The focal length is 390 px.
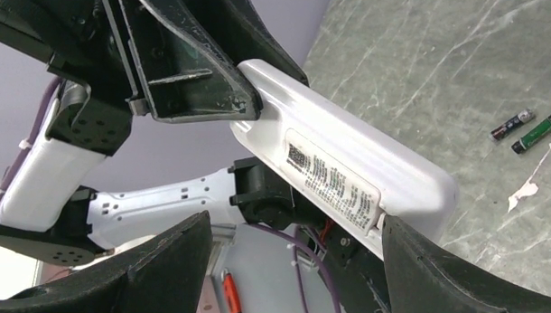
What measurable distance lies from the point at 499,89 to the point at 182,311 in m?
0.372

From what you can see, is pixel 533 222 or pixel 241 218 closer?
pixel 533 222

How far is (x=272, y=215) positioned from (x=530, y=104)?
312 mm

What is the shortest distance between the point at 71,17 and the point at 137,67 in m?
0.094

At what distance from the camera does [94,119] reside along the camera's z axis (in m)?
0.349

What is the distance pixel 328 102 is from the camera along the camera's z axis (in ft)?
0.572

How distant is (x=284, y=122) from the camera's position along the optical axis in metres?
0.182

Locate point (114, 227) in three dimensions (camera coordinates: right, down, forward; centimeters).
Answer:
(-20.1, 9.0, 50.7)

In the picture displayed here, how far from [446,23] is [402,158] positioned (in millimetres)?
380

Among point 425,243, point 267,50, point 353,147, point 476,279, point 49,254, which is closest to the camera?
point 476,279

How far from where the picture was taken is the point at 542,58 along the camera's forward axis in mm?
336

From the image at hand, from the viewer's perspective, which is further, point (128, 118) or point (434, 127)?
point (434, 127)

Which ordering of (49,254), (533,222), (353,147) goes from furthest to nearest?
(49,254) → (533,222) → (353,147)

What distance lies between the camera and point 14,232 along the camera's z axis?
0.463 meters

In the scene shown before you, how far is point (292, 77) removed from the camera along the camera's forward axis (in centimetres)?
19.5

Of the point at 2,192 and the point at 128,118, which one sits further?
the point at 2,192

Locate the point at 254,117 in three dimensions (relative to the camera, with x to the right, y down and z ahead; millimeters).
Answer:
(-10, -18, 188)

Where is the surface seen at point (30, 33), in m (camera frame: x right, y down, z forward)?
(-0.164, -0.083, 0.281)

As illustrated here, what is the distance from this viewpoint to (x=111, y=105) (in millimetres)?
338

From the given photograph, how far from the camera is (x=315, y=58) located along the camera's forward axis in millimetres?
721

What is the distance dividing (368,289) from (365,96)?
268 millimetres

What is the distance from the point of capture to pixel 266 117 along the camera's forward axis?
0.191m

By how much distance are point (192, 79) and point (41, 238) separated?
372 mm
